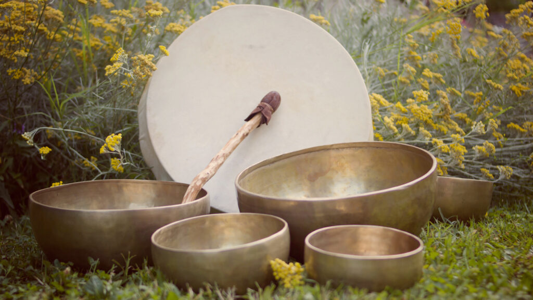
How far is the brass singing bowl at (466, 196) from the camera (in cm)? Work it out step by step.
Edges: (435, 198), (492, 198)
Real size ~ 25.8 cm
Size in the image = 492 - 435 = 57 px
Focal length ~ 460 px
Distance = focal length * real size / size in the image = 460 * 25.8 / 57 = 208.2 cm
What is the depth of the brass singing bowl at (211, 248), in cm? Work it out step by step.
Edges: (150, 250), (289, 250)
Real size ~ 39.0 cm
Size in the image = 289 - 150 = 139 px
Distance = focal length * real size / size in the image = 460 * 39.0 / 139 = 129.1 cm
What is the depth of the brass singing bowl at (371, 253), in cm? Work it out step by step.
Edges: (304, 254), (424, 260)
Real size ~ 33.0 cm
Size in the image = sqrt((424 - 304)**2 + (260 - 254)**2) = 120 px
Distance = focal length * real size / size in the image = 460 * 33.0 / 120 = 126.5 cm
